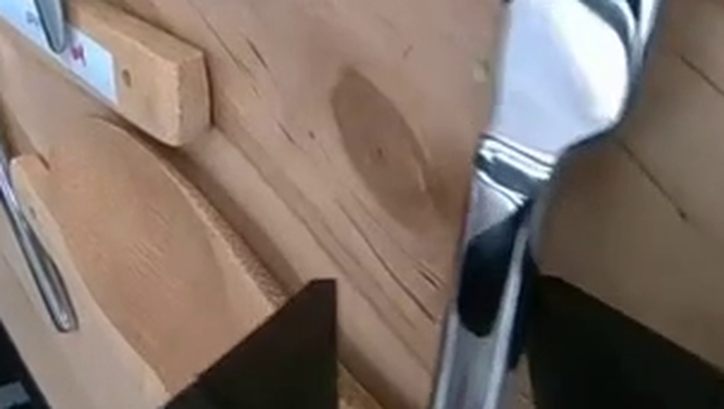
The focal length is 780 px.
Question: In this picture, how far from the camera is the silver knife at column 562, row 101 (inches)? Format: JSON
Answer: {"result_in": 3.0}

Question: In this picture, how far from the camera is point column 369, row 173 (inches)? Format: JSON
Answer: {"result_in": 4.4}

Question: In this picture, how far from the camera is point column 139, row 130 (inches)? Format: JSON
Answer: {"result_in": 6.4}

